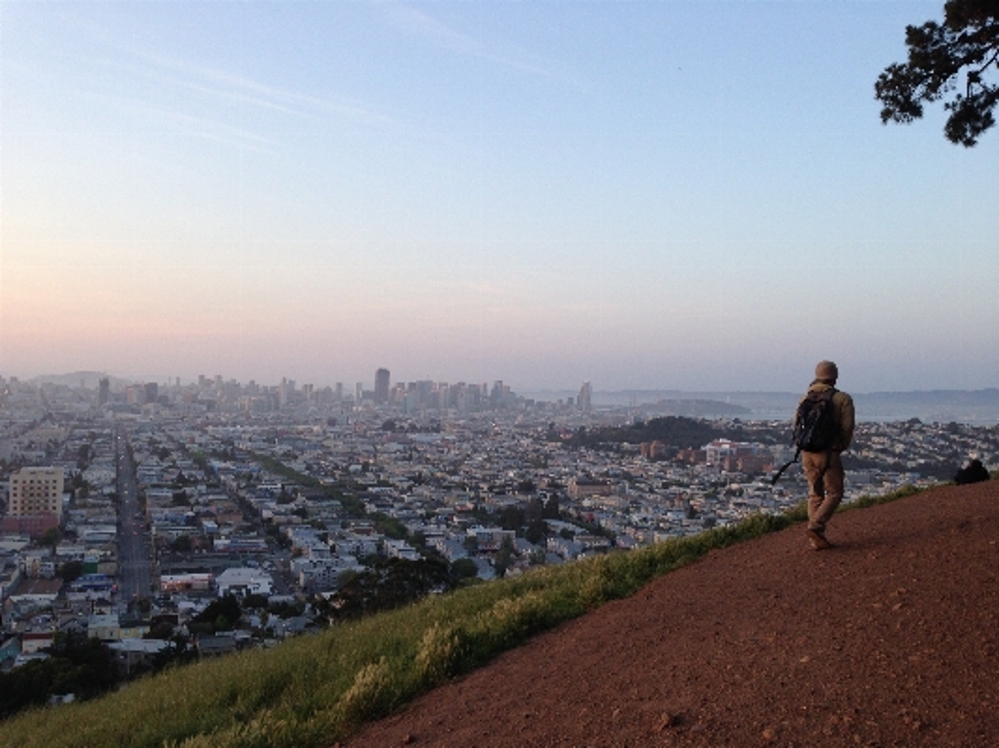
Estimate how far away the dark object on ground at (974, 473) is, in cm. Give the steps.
Edge pixels: (953, 481), (989, 473)
Real size: about 35.5 cm
Size in pixels = sqrt((989 - 953)^2 + (481 - 473)^2) = 37 px
Focal length: about 860 px
Depth = focal length * real size / size in pixels = 860 * 35.5 / 37 = 825.1 cm
